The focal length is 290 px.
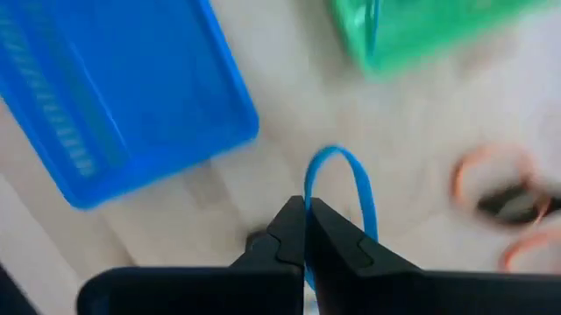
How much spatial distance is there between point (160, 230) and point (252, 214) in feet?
0.23

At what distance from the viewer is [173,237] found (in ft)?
0.72

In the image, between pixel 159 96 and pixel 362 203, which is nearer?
pixel 159 96

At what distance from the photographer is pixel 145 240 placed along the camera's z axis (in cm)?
21.8

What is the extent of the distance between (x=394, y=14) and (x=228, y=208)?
180 millimetres

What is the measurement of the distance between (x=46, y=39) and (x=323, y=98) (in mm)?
181

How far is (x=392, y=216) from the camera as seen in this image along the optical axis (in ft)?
0.72

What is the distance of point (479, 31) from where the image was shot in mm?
194

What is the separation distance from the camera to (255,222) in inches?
8.59

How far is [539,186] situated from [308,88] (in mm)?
188

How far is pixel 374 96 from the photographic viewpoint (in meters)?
0.20

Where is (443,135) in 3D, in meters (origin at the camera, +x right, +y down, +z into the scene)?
(0.119, -0.017, 0.210)

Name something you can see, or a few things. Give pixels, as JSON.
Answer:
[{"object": "thin blue rubber band", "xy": [337, 187]}]

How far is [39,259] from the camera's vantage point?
0.717ft

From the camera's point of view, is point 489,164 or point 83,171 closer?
point 83,171

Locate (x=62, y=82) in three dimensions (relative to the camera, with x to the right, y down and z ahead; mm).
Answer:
(-136, -47, 175)

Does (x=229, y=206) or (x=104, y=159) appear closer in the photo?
(x=104, y=159)

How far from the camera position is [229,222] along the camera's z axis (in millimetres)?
218
